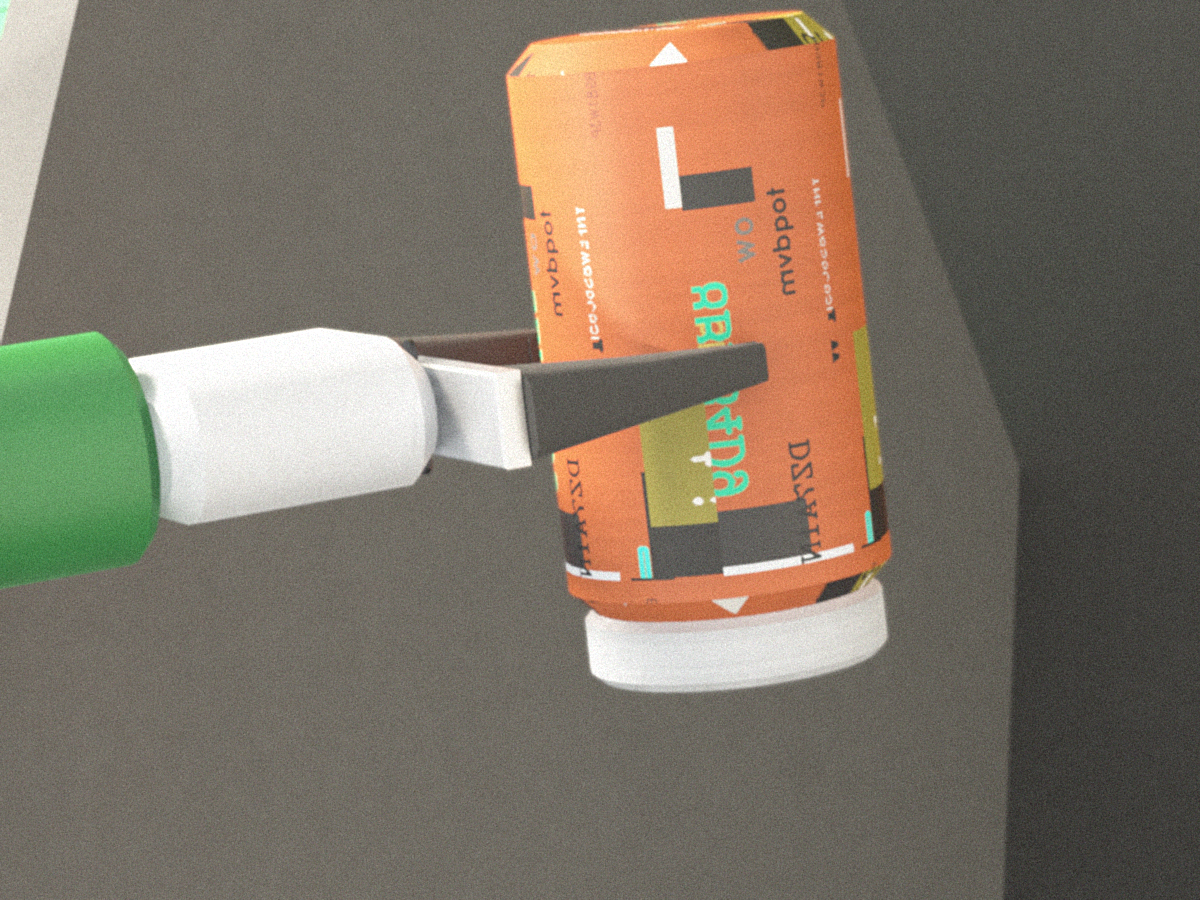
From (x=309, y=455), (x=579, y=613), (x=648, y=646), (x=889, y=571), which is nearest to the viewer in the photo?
(x=309, y=455)

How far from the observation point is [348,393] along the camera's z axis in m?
0.828

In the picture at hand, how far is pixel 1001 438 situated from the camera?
2.110 m

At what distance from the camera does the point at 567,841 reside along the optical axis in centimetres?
136.7

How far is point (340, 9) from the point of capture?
125.0 cm

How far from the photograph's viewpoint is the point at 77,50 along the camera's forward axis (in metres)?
1.061

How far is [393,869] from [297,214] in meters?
0.191

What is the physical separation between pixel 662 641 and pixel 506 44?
556mm

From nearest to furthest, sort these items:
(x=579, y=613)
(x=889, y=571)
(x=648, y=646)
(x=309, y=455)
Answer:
(x=309, y=455), (x=648, y=646), (x=579, y=613), (x=889, y=571)

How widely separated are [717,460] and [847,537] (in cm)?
3.4

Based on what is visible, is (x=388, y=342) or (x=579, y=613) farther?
(x=579, y=613)

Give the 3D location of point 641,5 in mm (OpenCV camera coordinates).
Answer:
(16, -166, 1566)

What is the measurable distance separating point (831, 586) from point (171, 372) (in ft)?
0.488

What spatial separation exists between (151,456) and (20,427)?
0.027 meters

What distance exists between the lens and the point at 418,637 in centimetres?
125.3

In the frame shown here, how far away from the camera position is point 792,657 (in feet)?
2.869

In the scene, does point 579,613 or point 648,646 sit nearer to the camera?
point 648,646

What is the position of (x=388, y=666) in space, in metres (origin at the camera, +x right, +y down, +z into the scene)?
(-0.062, 0.063, 1.226)

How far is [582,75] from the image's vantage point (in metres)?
0.859

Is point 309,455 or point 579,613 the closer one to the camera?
point 309,455

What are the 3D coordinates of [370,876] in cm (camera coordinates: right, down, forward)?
(-6.5, 12.2, 119.2)

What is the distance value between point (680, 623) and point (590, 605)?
0.024 m

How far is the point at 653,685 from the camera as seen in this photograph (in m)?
0.880
